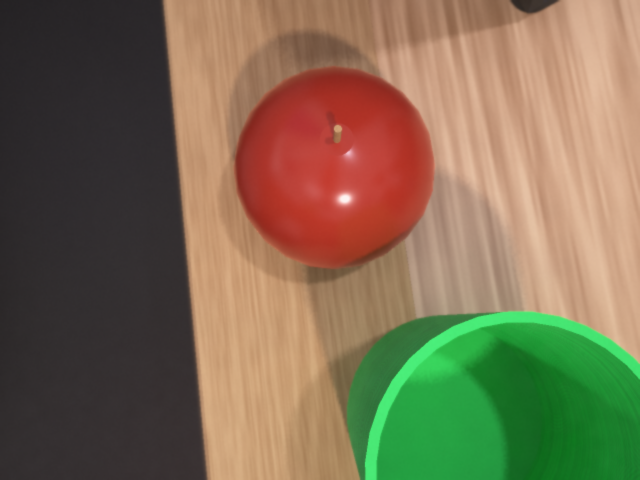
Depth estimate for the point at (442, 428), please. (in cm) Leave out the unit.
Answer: 23
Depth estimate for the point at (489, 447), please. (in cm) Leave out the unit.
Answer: 23
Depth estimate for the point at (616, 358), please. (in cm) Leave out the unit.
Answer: 15
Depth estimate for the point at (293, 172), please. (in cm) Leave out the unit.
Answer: 18
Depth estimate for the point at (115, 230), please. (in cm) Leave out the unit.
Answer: 94
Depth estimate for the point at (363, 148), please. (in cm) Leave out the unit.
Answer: 18
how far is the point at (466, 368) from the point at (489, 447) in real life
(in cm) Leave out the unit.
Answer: 3
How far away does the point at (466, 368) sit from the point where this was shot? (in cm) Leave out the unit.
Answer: 24
